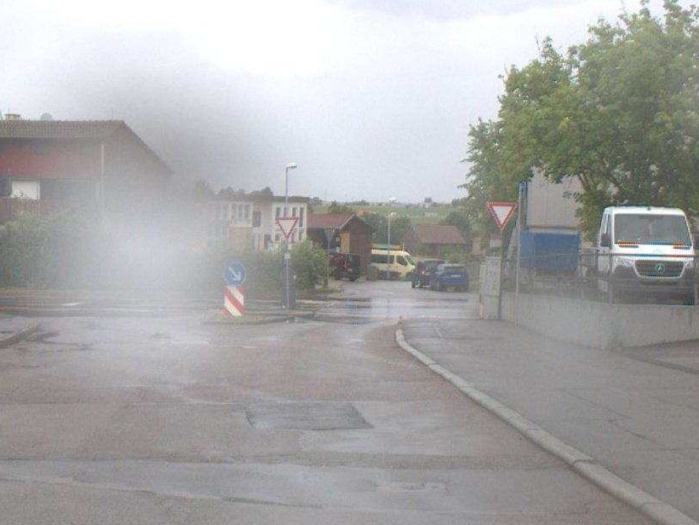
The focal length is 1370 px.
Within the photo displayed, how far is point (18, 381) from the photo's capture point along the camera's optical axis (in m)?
18.5

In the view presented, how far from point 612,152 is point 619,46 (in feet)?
13.4

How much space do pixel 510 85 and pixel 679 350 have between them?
20165mm

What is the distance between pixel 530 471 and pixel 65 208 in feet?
212

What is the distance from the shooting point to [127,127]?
244 feet

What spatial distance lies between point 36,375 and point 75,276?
46.1m

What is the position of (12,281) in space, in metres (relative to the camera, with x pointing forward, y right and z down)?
(65.28, -16.11, 0.88)

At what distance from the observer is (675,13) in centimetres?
4103

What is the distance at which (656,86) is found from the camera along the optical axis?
37.1 metres

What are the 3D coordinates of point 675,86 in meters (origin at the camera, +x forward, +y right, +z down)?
(38.21, 8.99, -4.63)

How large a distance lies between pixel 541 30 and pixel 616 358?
18622mm

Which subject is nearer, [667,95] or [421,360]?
[421,360]

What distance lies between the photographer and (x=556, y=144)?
38.1m

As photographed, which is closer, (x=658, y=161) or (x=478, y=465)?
(x=478, y=465)

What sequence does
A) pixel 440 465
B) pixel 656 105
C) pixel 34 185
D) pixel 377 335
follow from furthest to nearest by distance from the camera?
pixel 34 185, pixel 656 105, pixel 377 335, pixel 440 465

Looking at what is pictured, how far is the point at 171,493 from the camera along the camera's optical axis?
954cm

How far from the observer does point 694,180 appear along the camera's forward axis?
38.2 meters

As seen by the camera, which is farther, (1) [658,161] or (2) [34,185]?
(2) [34,185]

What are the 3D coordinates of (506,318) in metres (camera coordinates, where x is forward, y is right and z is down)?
(35.67, 4.05, 1.39)

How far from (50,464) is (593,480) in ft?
13.8

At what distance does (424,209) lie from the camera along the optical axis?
3998cm

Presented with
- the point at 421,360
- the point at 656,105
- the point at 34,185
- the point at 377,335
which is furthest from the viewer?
the point at 34,185

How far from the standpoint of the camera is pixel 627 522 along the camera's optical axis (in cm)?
841
